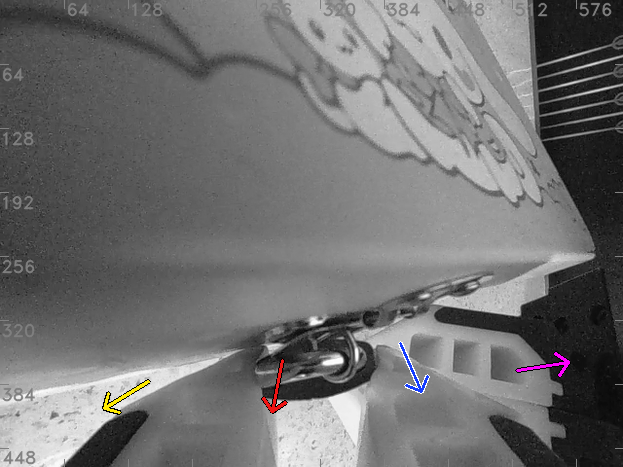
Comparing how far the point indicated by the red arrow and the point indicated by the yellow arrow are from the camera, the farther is the point indicated by the yellow arrow.
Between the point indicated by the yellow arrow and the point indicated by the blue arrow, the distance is 10.4 centimeters.
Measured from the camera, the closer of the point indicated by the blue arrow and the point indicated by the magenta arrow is the point indicated by the blue arrow.
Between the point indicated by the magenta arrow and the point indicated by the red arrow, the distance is 9.7 centimeters.
